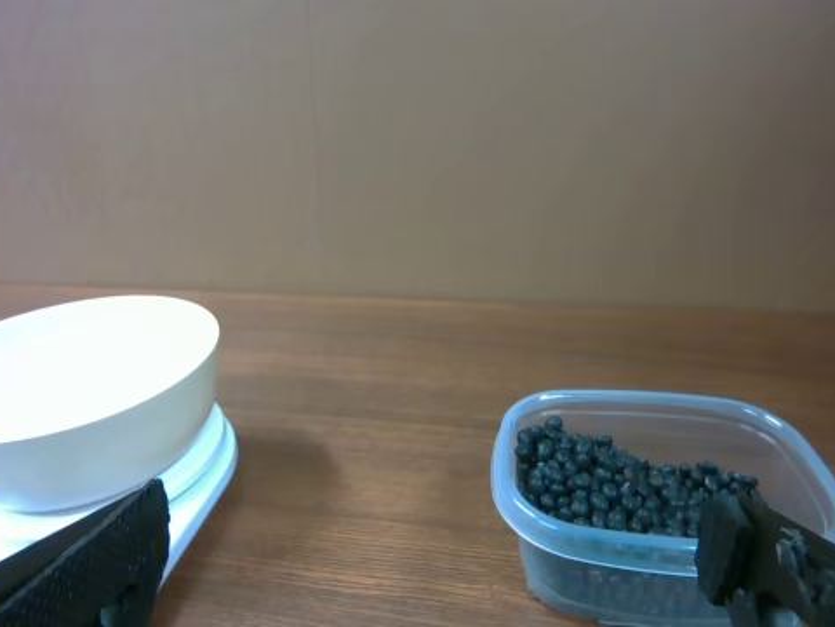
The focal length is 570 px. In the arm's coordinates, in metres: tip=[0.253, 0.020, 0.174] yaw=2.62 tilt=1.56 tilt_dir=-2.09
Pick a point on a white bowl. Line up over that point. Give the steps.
White bowl: at (53, 408)
Spot straight below the gripper: below the picture
Gap right in the picture: about -0.261 m
Gap up in the picture: about 0.234 m
Picture right, in the arm's axes = (cos(yaw), sin(yaw)) = (cos(2.62), sin(2.62)) = (-0.867, 0.498)
Picture up, in the arm's axes = (-sin(yaw), cos(yaw)) = (-0.498, -0.867)
Move = gap right * picture right + gap up * picture up = -0.261 * (-0.867, 0.498) + 0.234 * (-0.498, -0.867) = (0.110, -0.333) m
Target = tip + move = (0.253, 0.020) + (0.110, -0.333) = (0.363, -0.313) m
Distance to move = sqrt(0.110^2 + (-0.333)^2) = 0.351 m
Already lined up (within 0.02 m)? 0.351 >= 0.02, so no
